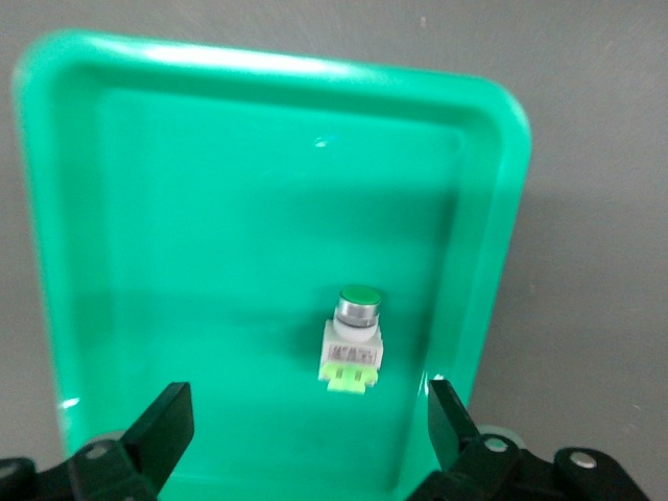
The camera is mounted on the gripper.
* **the green tray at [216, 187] offset left or right of the gripper:** left by 2.5 inches
* **up-down alignment to the green tray, tool frame:** up by 3.8 inches
* **gripper advance to level with the green tray:** 3.5 inches
